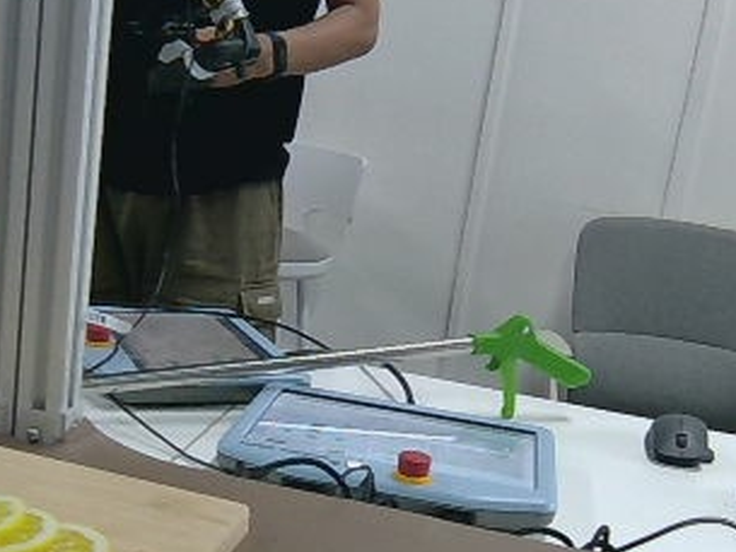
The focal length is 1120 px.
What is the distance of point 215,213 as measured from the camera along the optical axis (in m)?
1.730

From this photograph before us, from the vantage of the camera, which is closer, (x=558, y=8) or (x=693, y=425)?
(x=693, y=425)

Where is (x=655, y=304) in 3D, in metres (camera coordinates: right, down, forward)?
(0.606, 0.062, 2.366)

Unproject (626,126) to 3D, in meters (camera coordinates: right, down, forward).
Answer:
(0.566, -0.326, 2.487)

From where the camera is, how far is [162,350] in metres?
1.214

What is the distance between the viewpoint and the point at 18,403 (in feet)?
2.247

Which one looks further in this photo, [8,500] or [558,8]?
[558,8]

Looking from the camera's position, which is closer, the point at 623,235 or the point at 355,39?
the point at 355,39

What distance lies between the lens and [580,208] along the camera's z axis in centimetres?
253.0

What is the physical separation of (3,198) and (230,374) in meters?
0.469

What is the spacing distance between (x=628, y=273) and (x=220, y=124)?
1.039 meters

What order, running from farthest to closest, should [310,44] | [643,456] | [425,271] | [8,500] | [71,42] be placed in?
[425,271], [310,44], [643,456], [71,42], [8,500]

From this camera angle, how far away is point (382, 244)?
2.613 meters

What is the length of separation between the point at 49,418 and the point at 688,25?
205.4 centimetres

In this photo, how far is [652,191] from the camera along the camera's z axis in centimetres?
250.1

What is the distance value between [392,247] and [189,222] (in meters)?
0.942

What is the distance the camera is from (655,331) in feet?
7.780

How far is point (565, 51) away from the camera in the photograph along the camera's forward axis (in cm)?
248.0

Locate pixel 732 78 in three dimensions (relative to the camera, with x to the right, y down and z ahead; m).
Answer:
(0.779, -0.421, 2.436)

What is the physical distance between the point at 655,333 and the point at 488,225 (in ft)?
1.491

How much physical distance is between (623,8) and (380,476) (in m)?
1.771

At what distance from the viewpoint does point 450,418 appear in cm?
111.5

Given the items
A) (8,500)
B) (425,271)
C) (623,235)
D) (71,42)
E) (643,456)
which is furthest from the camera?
(425,271)
